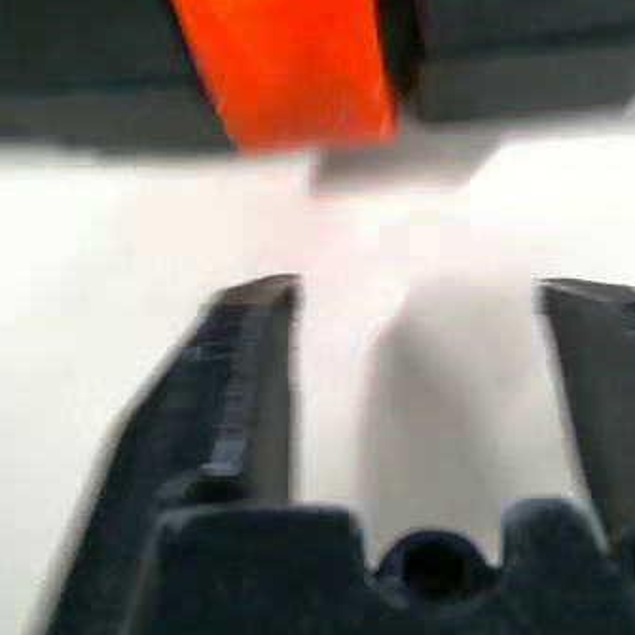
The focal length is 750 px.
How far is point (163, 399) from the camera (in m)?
0.07
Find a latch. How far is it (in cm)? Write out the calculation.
Position in the image: (287, 31)
Edges: (187, 48), (379, 22)
Span in the image = √((379 − 187)² + (48 − 22)²) = 194 px
Real span ≈ 2.7 cm
Depth = focal length × real span ÷ span in the image = 750 × 2.7 ÷ 194 = 10.4 cm
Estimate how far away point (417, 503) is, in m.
0.11
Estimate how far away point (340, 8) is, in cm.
9.5
